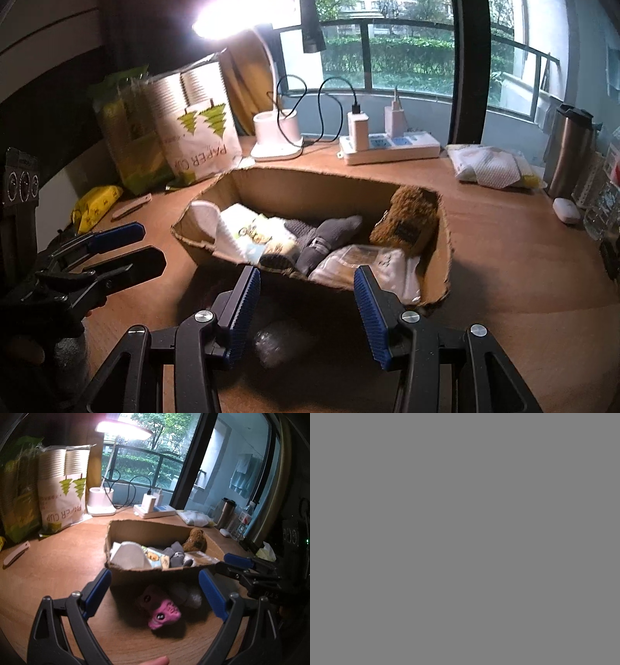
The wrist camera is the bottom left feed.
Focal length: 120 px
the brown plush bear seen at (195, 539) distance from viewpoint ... 12.0 inches.
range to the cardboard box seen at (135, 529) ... 10.7 inches.
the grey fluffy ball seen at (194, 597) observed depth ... 7.0 inches.
